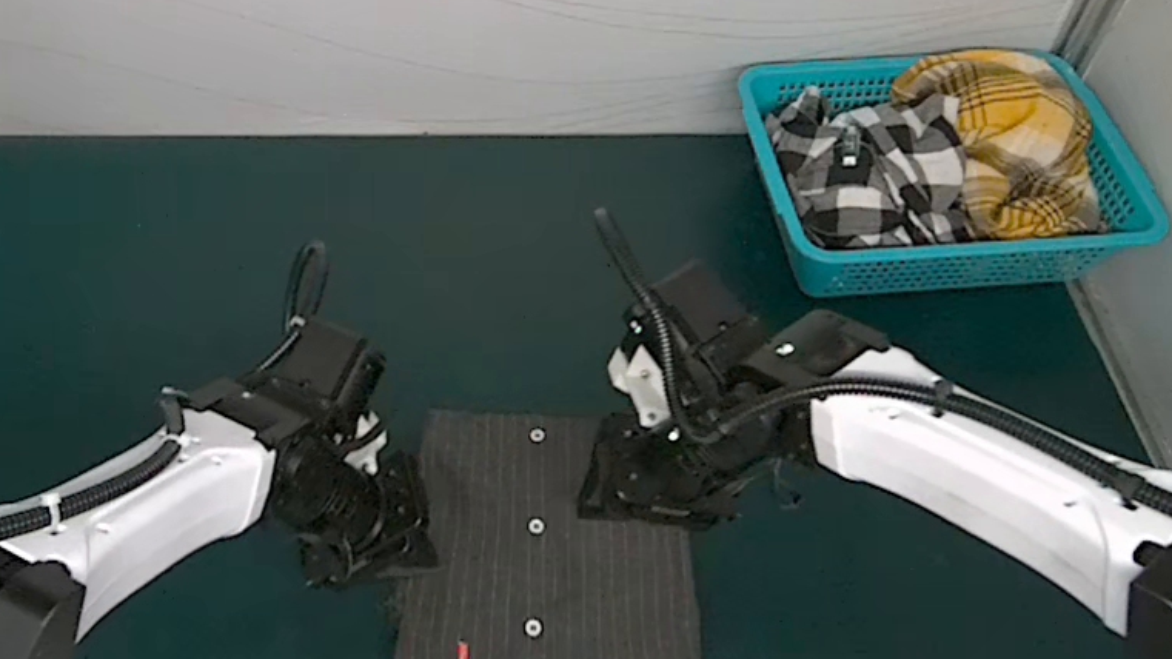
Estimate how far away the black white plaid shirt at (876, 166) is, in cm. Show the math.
Endpoints: (783, 166), (969, 166)
True span ~ 18.1 cm
Apparent span = 969 - 783 = 186 px
Focal length ~ 1130 px
Depth = focal length * true span / apparent span = 1130 * 18.1 / 186 = 110.0 cm
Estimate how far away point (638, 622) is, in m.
0.87
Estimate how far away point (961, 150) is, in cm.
110.5
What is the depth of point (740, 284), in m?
1.14
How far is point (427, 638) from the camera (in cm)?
85.7
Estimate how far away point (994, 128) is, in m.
1.11
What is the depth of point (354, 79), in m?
1.21
